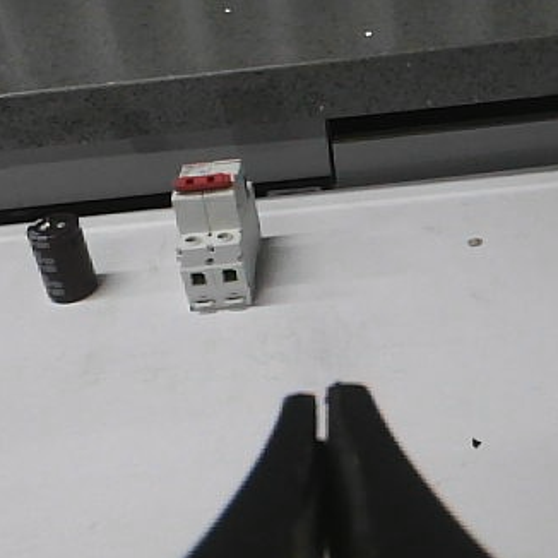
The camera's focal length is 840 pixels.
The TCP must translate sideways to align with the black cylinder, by 6.0 inches left.
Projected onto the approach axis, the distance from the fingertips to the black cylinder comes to 13.5 inches.
